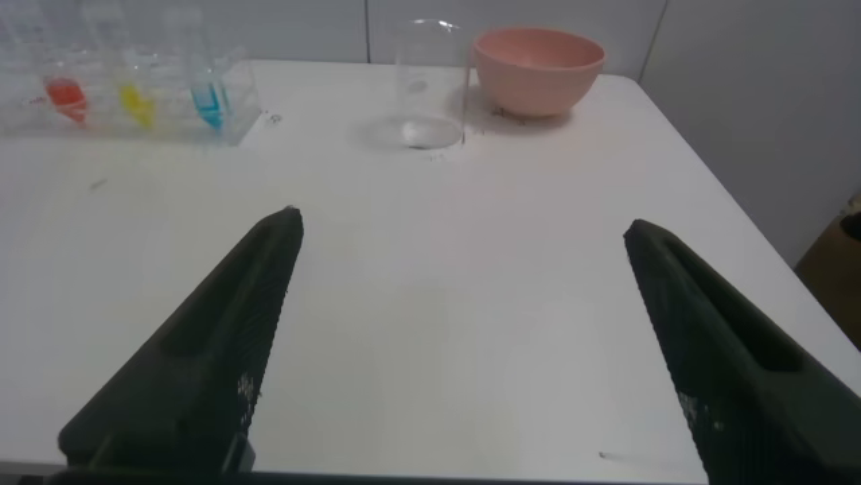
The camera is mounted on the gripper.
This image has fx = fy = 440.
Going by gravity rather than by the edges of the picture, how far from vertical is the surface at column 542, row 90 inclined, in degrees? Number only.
20
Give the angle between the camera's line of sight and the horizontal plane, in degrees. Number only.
41
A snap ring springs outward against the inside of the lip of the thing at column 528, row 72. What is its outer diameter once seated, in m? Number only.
0.141
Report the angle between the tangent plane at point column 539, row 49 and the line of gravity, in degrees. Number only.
21
